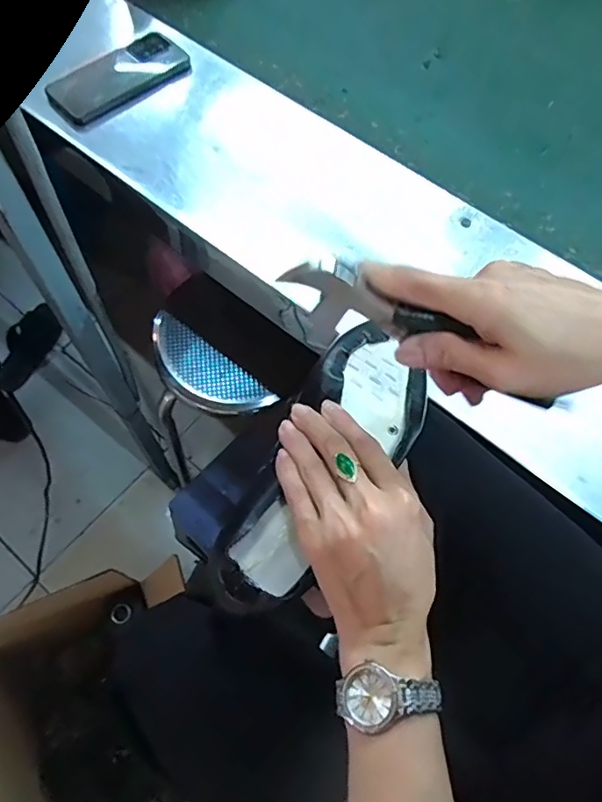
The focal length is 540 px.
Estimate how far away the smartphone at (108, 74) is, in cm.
67.3
